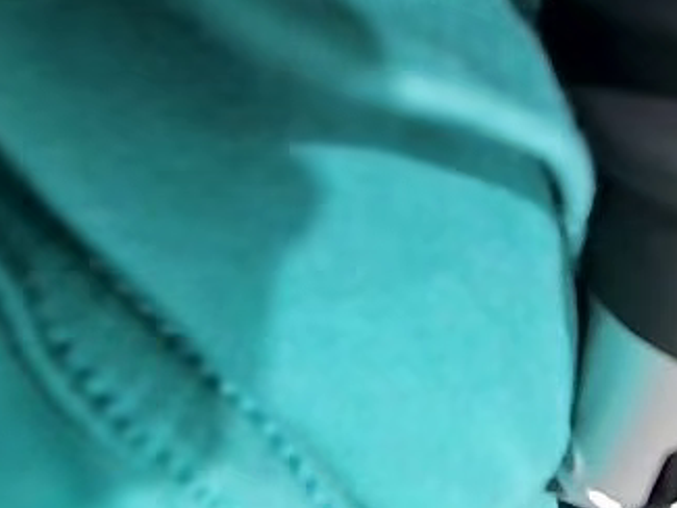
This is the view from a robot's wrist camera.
Distance (the surface at (244, 200), the surface at (267, 313)): 11 mm
Distance (the surface at (19, 230), the surface at (292, 7)): 30 mm
Distance (the surface at (94, 390), the surface at (226, 100)): 27 mm
the surface at (19, 230) observed depth: 58 mm
camera depth of the surface at (384, 40): 59 mm
